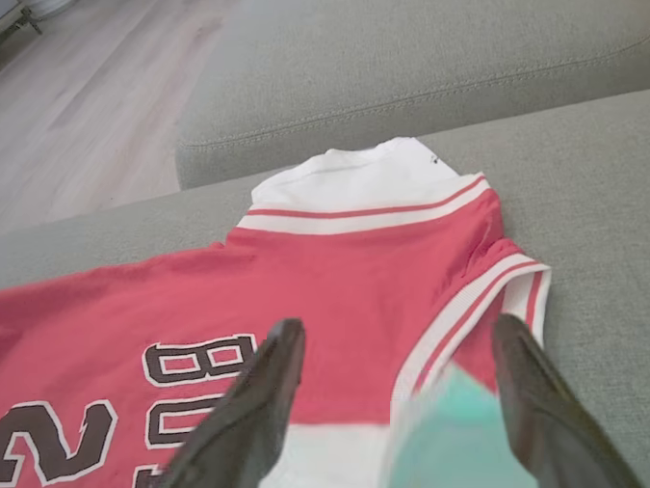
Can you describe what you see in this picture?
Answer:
A red sleeveless jersey with white trim and dark lettering lies on a grey upholstered seat, with the gripper's dark fingers and a blurry teal shape in front of it.
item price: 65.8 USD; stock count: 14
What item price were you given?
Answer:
The item price is 65.8 USD.
Compute the depth of the point located at (159, 311) in camera coordinates. Round it.
Answer:
about 29cm
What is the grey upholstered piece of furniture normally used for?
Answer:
Sitting or lounging on
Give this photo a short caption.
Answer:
Gripper over clothing on a couch
